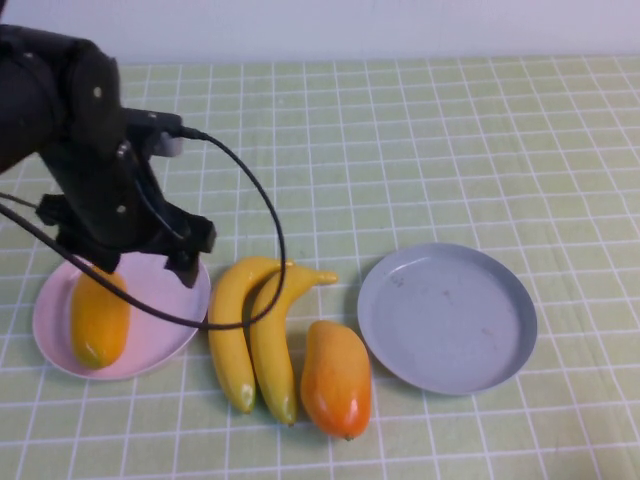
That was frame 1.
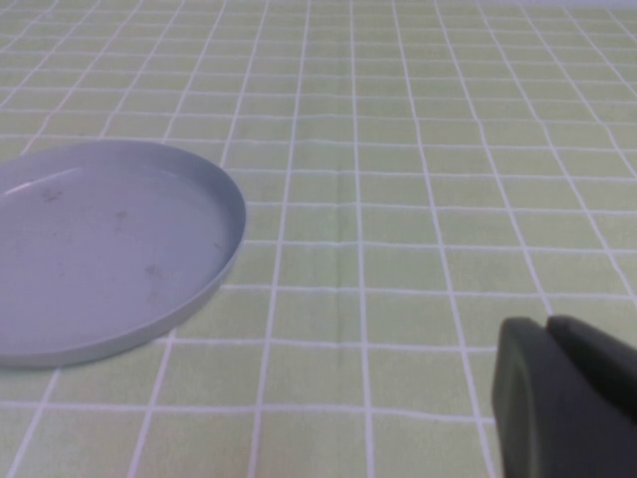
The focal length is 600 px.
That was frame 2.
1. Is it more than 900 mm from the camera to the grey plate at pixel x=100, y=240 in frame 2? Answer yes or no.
No.
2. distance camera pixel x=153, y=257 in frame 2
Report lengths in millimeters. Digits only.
354
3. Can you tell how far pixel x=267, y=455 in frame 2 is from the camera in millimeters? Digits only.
258
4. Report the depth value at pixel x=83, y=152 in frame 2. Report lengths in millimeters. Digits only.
423
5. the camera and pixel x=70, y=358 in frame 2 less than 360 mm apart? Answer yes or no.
Yes.
